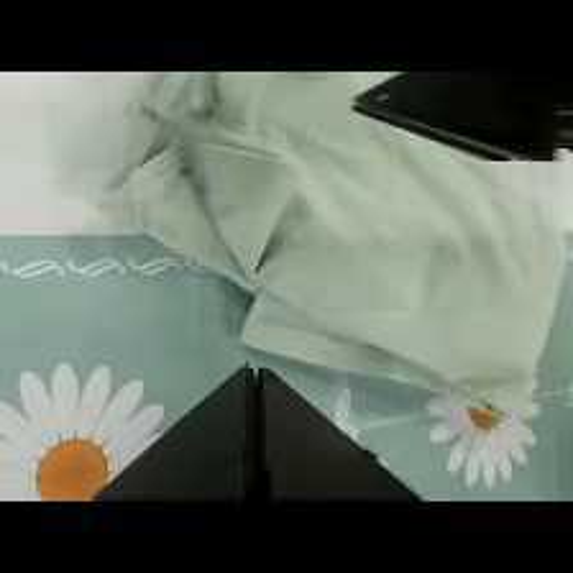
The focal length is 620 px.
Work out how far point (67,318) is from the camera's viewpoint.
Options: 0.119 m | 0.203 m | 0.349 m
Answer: 0.349 m
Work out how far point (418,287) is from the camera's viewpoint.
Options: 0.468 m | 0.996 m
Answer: 0.468 m
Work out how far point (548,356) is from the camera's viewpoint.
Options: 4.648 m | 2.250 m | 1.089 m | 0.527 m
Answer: 0.527 m
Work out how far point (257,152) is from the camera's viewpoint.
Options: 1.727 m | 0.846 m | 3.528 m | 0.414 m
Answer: 0.414 m
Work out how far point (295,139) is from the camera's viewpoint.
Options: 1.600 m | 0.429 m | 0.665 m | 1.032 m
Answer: 0.429 m
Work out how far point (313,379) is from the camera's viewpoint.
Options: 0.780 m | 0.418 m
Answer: 0.418 m
